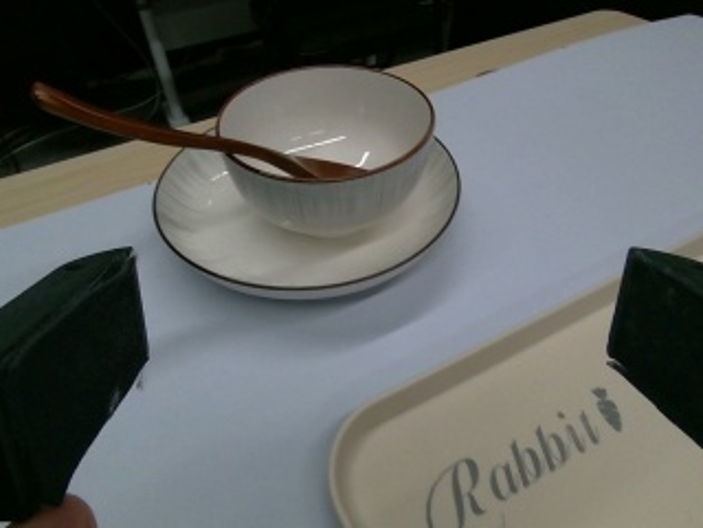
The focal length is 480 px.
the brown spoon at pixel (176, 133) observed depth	21cm
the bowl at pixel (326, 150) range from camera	29cm
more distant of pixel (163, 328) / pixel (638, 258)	Pixel (163, 328)
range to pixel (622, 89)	40cm
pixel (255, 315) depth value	25cm
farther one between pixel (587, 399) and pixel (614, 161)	Pixel (614, 161)
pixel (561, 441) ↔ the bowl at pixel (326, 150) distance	20cm
